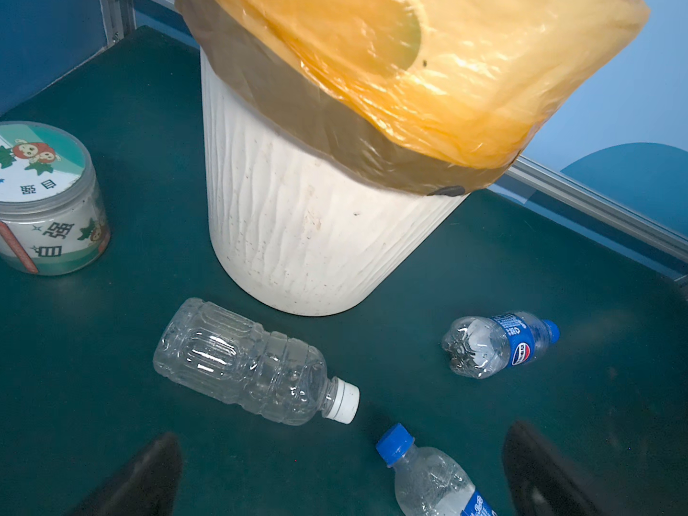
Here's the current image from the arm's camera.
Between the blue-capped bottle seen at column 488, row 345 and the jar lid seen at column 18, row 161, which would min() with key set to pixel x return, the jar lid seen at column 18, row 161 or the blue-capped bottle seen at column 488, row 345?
the jar lid

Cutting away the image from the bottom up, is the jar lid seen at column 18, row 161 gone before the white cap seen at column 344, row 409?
no

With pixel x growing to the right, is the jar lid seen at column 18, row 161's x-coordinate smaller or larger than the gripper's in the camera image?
smaller

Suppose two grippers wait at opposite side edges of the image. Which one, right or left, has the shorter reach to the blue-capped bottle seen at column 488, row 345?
right

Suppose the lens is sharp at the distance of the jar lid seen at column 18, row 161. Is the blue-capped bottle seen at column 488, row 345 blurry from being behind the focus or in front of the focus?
behind the focus

